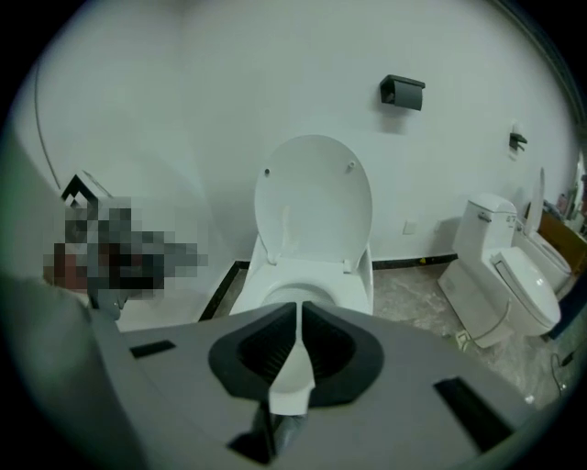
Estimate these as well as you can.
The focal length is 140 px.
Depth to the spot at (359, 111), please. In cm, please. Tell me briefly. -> 46.3 cm, roughly.
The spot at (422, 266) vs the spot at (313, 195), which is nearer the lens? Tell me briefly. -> The spot at (313, 195).
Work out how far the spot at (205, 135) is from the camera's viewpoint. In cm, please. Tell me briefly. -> Around 58.4 cm.
